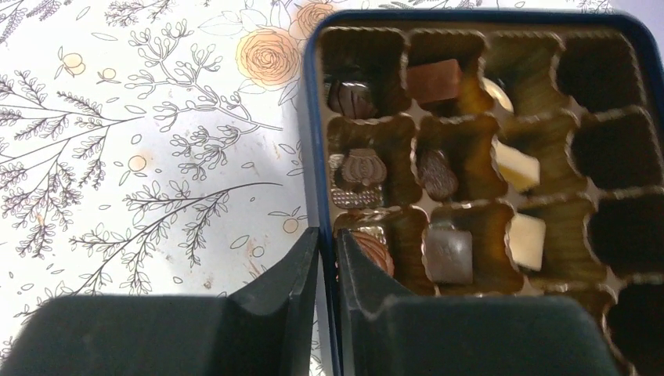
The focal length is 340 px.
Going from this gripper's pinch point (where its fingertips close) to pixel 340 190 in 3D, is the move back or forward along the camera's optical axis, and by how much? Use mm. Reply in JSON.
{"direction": "forward", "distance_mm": 27}

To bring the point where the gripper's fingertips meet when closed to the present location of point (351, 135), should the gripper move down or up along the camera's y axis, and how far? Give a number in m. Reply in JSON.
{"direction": "up", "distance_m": 0.046}

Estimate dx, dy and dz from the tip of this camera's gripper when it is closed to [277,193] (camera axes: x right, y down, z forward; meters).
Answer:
(-0.030, -0.017, 0.042)

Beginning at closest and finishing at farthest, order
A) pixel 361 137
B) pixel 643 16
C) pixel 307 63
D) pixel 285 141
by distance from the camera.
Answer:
1. pixel 307 63
2. pixel 361 137
3. pixel 285 141
4. pixel 643 16

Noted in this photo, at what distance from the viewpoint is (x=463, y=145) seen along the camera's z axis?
18.7 centimetres

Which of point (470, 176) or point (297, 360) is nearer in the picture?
point (297, 360)

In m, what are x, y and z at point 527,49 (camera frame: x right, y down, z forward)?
(0.101, -0.074, 0.174)

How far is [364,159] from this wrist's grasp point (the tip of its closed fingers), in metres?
0.050

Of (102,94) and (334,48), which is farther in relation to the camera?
(102,94)

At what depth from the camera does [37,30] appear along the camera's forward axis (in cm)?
19.2

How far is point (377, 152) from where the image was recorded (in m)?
0.182

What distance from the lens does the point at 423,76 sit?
175 millimetres

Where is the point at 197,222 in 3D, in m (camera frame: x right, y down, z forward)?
(-0.073, 0.017, 0.180)

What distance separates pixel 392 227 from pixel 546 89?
11.4 centimetres

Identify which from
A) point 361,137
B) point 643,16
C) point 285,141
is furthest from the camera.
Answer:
point 643,16

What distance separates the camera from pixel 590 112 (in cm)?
18.8

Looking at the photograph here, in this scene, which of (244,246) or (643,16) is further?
(643,16)

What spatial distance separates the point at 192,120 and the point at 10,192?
96 mm

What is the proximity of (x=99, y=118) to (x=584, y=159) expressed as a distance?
27.5cm

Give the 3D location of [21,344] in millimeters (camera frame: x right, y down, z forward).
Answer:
(-29, 14, 31)

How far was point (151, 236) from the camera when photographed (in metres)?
0.175

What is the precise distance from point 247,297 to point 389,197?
117 millimetres

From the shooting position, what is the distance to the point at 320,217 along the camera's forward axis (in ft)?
0.454

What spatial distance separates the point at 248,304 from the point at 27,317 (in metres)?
0.162

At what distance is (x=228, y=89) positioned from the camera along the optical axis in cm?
20.0

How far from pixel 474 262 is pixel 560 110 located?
93mm

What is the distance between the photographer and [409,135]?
169 millimetres
